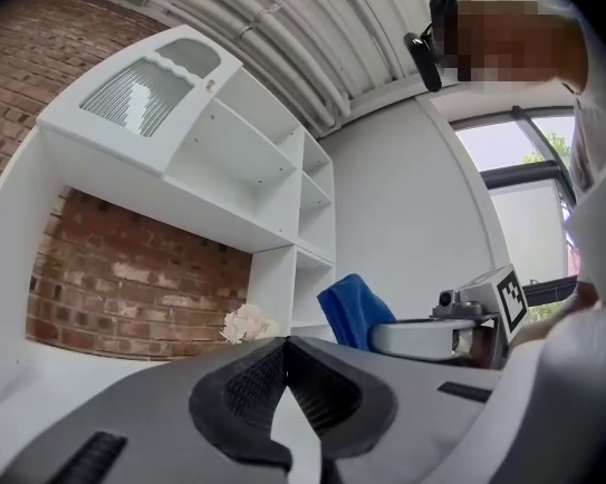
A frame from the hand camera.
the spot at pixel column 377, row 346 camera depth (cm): 12.5
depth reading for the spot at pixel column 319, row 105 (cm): 118.8
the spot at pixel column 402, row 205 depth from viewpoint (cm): 102.1
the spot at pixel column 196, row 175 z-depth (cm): 54.1
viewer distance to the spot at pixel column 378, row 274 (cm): 98.1
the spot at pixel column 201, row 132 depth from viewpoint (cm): 47.4
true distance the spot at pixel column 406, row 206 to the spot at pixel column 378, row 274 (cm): 47.1
